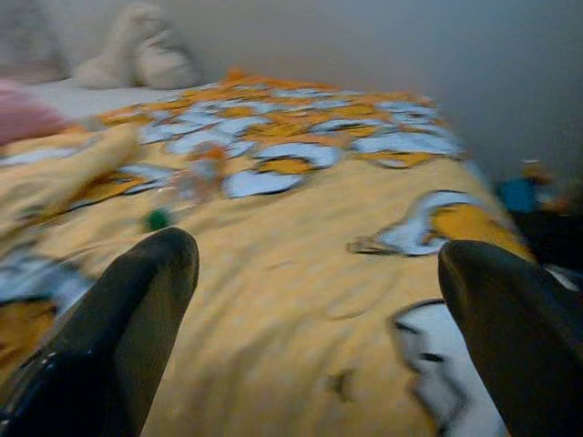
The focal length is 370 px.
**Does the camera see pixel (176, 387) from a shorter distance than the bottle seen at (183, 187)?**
Yes

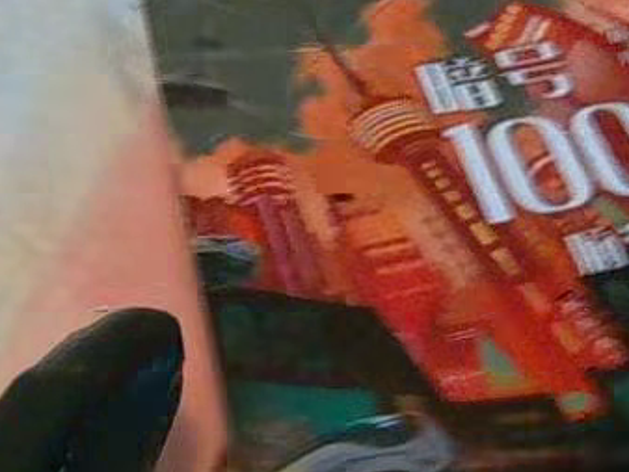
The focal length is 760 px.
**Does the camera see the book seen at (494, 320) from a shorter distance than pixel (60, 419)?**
No

